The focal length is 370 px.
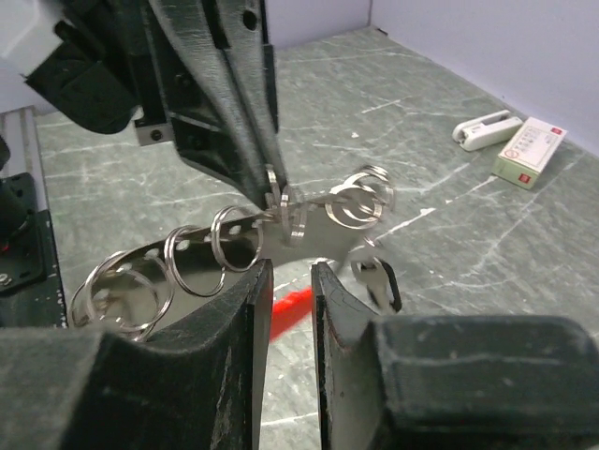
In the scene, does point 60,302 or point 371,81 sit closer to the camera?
point 60,302

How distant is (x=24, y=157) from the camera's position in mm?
544

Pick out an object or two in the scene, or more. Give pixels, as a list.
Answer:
- grey plate (323,247)
- keyring (299,225)

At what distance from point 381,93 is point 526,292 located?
0.41 meters

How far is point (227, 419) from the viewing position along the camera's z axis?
0.07 m

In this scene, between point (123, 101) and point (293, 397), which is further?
point (293, 397)

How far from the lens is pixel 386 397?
0.03 metres

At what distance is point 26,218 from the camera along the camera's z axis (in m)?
0.45

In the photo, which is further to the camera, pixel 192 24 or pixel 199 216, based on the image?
pixel 199 216

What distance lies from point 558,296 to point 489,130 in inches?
10.11

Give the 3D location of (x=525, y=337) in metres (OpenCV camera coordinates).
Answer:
(0.020, 0.011, 0.033)

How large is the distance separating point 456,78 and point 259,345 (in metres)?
0.72

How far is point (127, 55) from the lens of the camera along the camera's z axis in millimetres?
171

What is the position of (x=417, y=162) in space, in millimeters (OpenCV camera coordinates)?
(161, -86, 530)

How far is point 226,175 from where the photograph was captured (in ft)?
0.56

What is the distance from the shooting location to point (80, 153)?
0.55 meters

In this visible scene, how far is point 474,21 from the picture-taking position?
0.65m

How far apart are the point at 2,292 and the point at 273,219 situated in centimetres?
40.1
